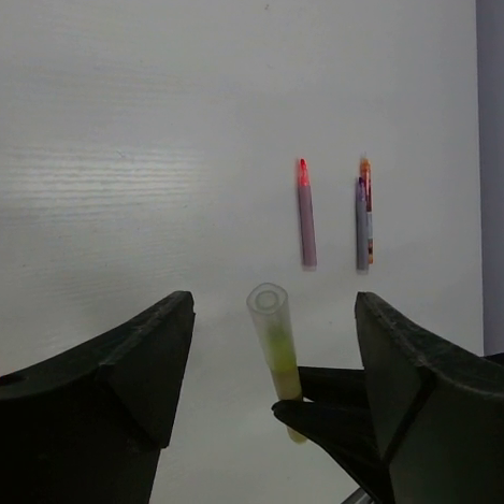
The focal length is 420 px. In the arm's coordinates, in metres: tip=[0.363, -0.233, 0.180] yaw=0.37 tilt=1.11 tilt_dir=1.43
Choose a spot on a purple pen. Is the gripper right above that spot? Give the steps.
Purple pen: pixel (304, 184)
Where the gripper would land: (99, 280)
Gap right in the image ≈ 0.183 m
Gap up in the image ≈ 0.081 m
Image right, in the arm's axes = (cos(yaw), sin(yaw)) = (cos(0.37), sin(0.37)) = (0.932, 0.362)
Image up, in the arm's axes = (-sin(yaw), cos(yaw)) = (-0.362, 0.932)
Move = gap right · image right + gap up · image up = 0.183 · (0.932, 0.362) + 0.081 · (-0.362, 0.932) = (0.141, 0.142) m
Target = tip + move = (0.363, -0.233) + (0.141, 0.142) = (0.504, -0.091) m
Distance to move = √(0.141² + 0.142²) = 0.200 m
Lined up (within 0.02 m)? 0.200 ≥ 0.02, so no
